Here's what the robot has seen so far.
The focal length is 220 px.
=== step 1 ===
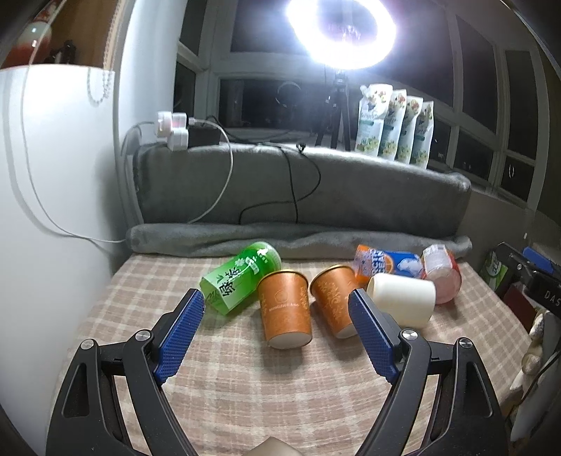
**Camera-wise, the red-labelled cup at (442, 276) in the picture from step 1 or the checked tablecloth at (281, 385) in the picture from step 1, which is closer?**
the checked tablecloth

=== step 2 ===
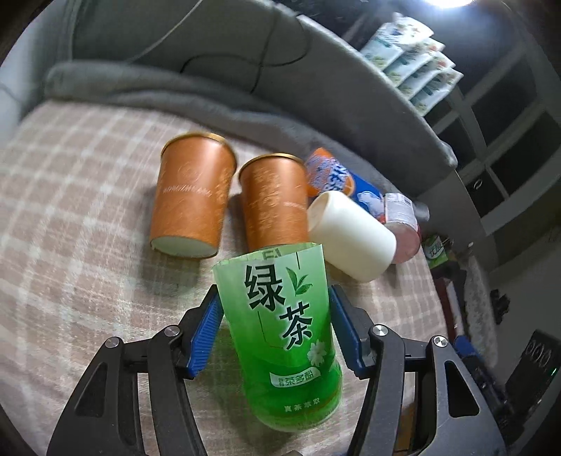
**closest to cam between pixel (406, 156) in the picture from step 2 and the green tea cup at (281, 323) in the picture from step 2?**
the green tea cup at (281, 323) in the picture from step 2

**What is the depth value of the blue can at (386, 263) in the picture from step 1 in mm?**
around 318 mm

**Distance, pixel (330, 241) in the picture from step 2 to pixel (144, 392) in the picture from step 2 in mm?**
around 203 mm

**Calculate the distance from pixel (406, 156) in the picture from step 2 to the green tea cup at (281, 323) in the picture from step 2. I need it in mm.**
around 437 mm

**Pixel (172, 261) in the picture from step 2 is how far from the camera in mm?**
around 158 mm

